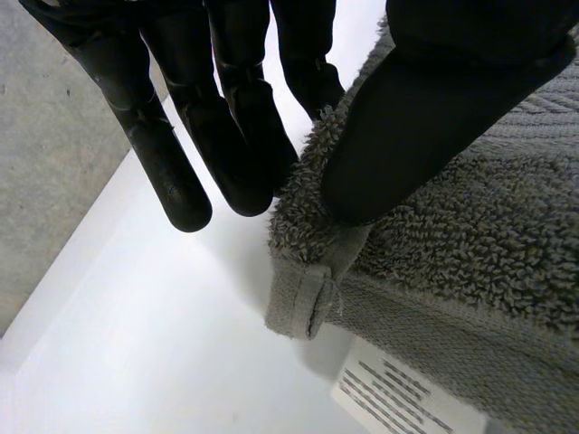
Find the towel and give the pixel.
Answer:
(312, 272)

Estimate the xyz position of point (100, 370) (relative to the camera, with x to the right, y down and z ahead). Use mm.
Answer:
(-142, 113, 264)

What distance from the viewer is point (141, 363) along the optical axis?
23.6cm

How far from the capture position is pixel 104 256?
0.371 m

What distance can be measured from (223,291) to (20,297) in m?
0.409

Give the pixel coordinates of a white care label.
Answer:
(407, 398)

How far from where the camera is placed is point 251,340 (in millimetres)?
183

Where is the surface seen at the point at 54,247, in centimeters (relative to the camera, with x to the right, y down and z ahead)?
(-32.2, 3.7, 48.1)

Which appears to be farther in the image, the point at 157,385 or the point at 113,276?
the point at 113,276

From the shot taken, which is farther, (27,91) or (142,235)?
(27,91)

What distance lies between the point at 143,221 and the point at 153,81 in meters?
0.263

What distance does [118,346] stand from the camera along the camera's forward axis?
26.5 centimetres

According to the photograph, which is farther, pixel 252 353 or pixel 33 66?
pixel 33 66

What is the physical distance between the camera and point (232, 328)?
196mm

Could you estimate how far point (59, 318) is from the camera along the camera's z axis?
0.368 metres

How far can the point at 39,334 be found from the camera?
0.381 meters

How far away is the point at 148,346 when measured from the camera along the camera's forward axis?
239 millimetres

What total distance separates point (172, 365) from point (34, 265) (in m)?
0.376

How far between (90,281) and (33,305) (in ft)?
0.493
